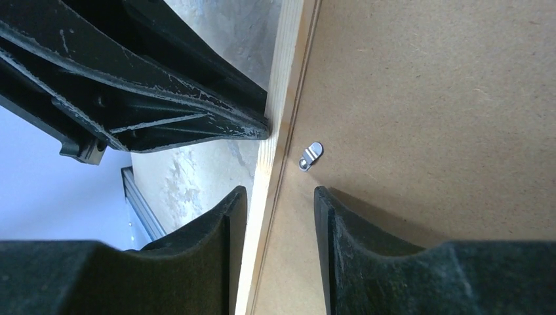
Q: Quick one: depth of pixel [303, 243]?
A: 18.2 cm
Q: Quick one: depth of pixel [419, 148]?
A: 11.1 cm
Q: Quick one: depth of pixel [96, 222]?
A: 57.8 cm
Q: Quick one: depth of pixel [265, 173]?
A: 17.7 cm
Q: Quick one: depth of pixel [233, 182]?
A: 24.5 cm
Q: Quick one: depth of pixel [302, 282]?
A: 19.3 cm
